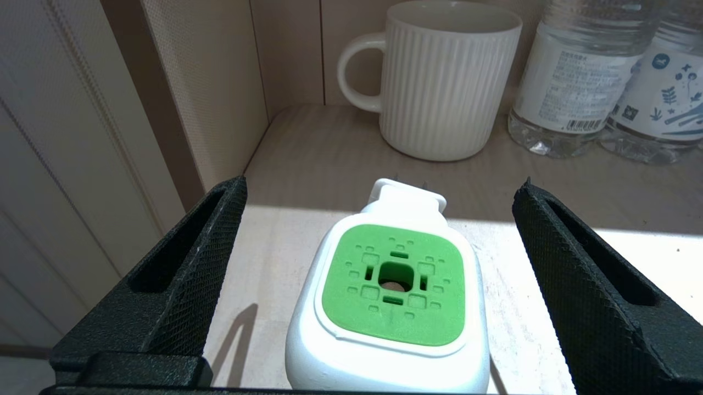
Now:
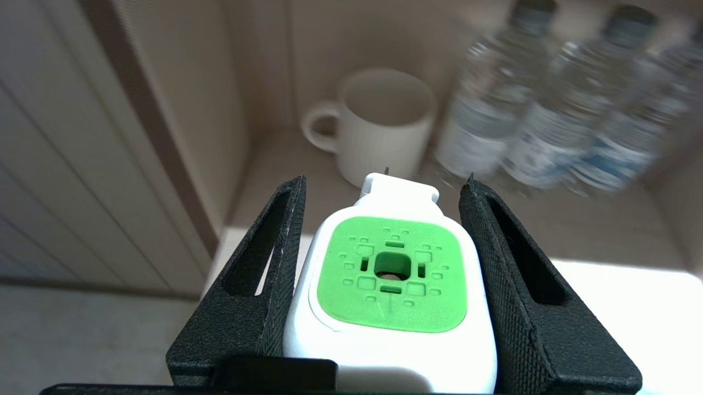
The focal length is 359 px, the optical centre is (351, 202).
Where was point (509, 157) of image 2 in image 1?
[627, 103]
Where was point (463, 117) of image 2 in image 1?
[564, 31]
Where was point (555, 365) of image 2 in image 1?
on the gripper
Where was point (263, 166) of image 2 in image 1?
[283, 136]
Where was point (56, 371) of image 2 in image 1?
out of view
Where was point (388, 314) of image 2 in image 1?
moved
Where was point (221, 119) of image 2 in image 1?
[227, 43]
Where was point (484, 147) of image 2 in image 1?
[597, 75]
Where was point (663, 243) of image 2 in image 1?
out of view
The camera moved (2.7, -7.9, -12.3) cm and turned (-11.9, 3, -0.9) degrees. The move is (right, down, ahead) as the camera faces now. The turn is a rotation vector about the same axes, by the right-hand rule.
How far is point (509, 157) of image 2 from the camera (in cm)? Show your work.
Match in image 1: (627, 103)
Lens distortion: small
With the camera's turn undone = (627, 103) rotated by (11.9, -3, 0.9) degrees = (621, 27)
Disparity in y = 27 − 157 = -130 px
Pixels from centre = 27 − 202 = -175 px
Depth = (focal length × move down − pixels from centre × move ahead) / disparity = (359 × (-7.9) − (-175) × (-12.3)) / (-130) = (-2836.1 − 2152.5) / (-130) = -4988.6 / (-130) = 38.4 cm
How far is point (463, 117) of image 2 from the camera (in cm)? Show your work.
Match in image 1: (564, 31)
Lens distortion: small
With the camera's turn undone = (564, 31) rotated by (11.9, -3, 0.9) degrees = (569, -61)
Disparity in y = -61 − 117 = -178 px
Pixels from centre = -61 − 202 = -263 px
Depth = (focal length × move down − pixels from centre × move ahead) / disparity = (359 × (-7.9) − (-263) × (-12.3)) / (-178) = (-2836.1 − 3234.9) / (-178) = -6071 / (-178) = 34.1 cm
